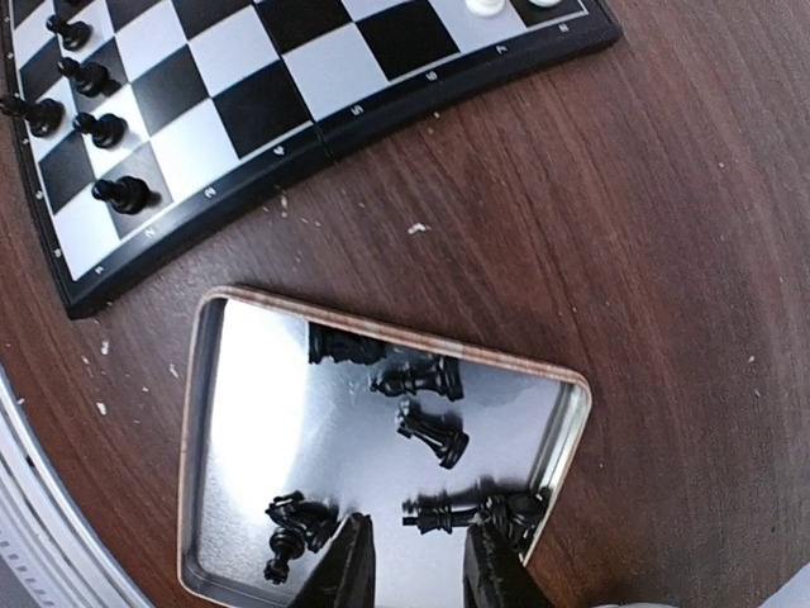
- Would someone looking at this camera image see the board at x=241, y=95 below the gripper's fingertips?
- No.
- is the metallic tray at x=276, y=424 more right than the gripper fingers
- no
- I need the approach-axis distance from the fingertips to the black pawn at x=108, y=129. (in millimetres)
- I'd say 92 millimetres.
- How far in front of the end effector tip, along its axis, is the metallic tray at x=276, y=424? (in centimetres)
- 7.8 centimetres.
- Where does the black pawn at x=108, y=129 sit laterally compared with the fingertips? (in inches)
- 5.0 inches to the left or so.
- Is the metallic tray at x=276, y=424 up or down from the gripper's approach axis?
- In the gripper's frame, the vertical direction toward the metallic tray at x=276, y=424 is down.
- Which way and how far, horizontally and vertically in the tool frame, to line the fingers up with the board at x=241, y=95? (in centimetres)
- The alignment correction needed for the board at x=241, y=95 in the gripper's frame is 6.9 centimetres to the left and 10.2 centimetres up.
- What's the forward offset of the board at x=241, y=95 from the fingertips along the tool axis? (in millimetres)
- Around 104 millimetres to go.
